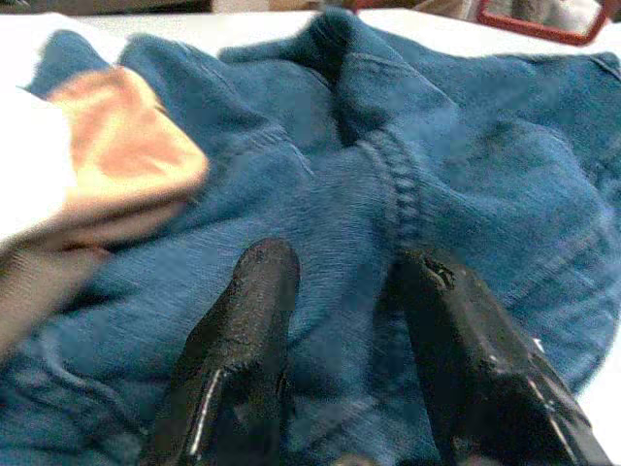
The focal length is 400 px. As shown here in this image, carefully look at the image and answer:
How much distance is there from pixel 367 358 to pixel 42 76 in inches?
6.43

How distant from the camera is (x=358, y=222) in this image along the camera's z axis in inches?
4.01

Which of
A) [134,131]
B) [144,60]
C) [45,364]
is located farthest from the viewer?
[144,60]

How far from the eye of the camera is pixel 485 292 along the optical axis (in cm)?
7.3

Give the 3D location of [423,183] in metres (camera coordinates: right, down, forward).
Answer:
(0.028, -0.013, 0.100)

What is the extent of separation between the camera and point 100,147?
0.118m

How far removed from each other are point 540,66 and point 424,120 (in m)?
0.078

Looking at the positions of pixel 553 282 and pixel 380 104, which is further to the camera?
pixel 380 104

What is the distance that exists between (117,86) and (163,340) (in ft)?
0.318

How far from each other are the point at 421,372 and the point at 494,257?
0.038m

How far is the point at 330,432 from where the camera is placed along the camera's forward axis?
89 mm

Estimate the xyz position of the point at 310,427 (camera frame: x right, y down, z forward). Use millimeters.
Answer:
(-1, 44, 90)

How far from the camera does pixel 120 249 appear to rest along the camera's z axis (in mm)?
115

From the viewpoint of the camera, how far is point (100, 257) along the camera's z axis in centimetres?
10.7

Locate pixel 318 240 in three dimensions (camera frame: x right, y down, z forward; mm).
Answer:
(1, 1, 103)

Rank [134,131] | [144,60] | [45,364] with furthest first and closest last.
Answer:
[144,60]
[134,131]
[45,364]

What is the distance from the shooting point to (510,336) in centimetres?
6.3

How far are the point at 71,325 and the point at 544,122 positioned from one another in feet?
0.581

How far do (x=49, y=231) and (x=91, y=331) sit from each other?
0.029 metres

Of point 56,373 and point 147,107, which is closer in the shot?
point 56,373

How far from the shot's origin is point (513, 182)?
0.107 metres

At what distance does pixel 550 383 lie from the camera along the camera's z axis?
0.057m
